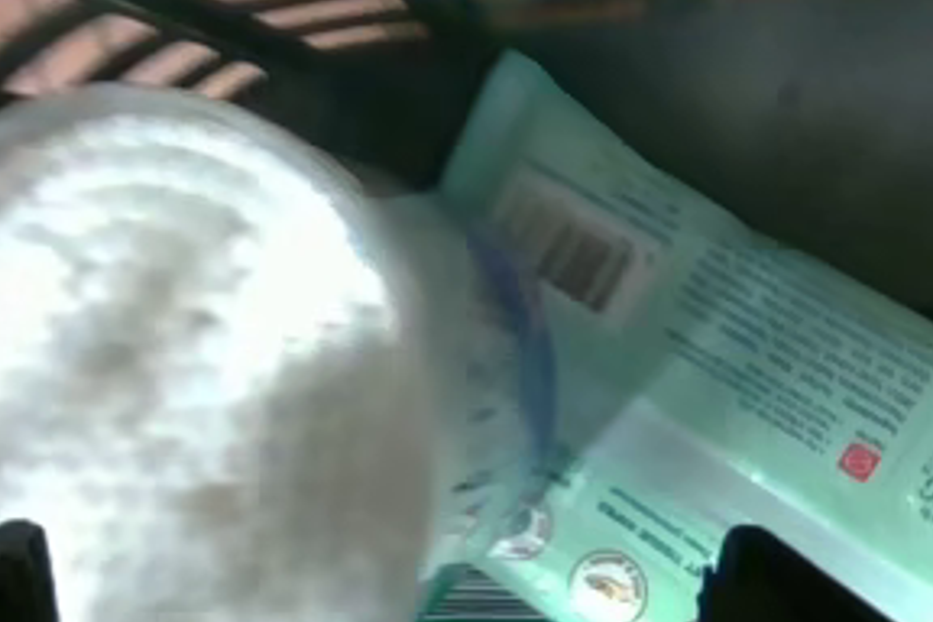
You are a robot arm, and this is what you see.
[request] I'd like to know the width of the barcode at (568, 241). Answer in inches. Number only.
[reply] 0.6
